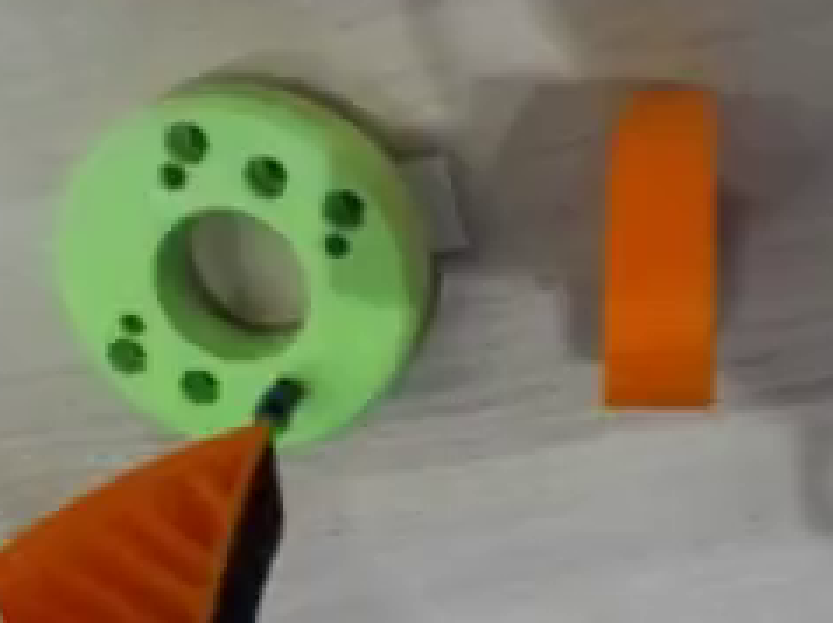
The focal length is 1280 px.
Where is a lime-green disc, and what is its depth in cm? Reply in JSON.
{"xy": [236, 148], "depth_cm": 28.7}
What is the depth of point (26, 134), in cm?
31.4
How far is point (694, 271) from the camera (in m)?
0.23
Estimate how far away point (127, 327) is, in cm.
31.2
